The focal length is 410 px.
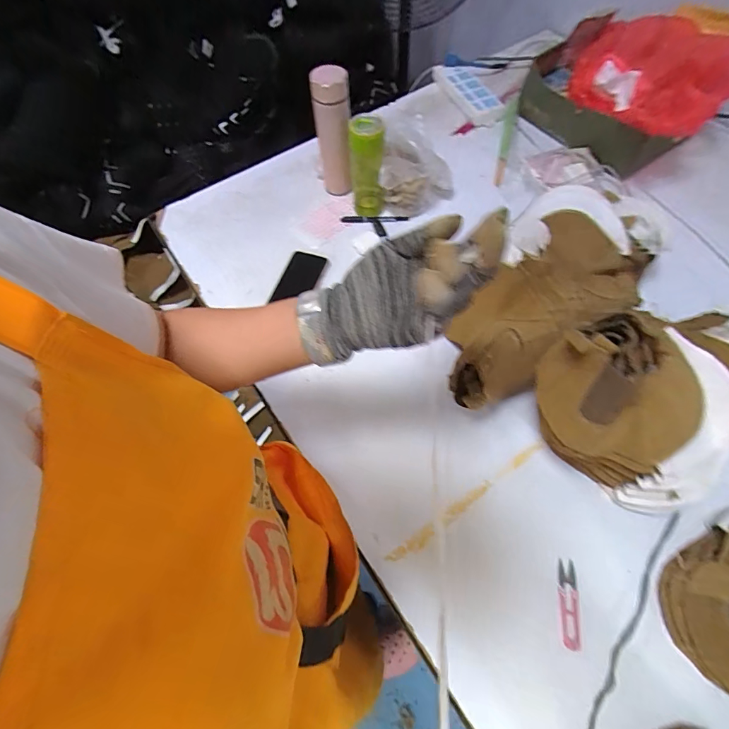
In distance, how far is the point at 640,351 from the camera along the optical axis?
413 mm

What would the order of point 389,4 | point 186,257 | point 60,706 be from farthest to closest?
point 389,4
point 186,257
point 60,706

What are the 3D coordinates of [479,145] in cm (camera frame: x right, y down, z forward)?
(28.0, -53.0, 98.7)

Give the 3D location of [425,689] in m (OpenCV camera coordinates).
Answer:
(0.170, 0.907, 1.135)

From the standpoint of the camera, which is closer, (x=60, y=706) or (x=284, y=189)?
(x=60, y=706)

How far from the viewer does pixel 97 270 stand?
12.92 inches

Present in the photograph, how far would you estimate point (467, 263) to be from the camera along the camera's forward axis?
0.299 metres

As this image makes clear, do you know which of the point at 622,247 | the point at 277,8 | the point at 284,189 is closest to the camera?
the point at 622,247

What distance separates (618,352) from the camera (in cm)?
43.4

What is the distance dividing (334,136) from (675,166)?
0.788m

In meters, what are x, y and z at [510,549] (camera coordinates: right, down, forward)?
(0.207, 0.263, 0.578)

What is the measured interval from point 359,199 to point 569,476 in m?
0.672

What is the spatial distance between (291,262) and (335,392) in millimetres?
313

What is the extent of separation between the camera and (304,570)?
38.4cm

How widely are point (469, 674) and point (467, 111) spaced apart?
1200 millimetres

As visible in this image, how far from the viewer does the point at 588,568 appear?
0.561 metres

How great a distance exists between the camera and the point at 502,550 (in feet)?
1.896

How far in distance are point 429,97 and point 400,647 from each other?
5.015 ft

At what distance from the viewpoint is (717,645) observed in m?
0.442

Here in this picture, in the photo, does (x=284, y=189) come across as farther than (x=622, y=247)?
Yes

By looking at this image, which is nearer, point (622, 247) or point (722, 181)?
point (622, 247)

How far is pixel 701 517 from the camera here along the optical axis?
0.585 metres

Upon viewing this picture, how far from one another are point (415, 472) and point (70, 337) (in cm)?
50.9
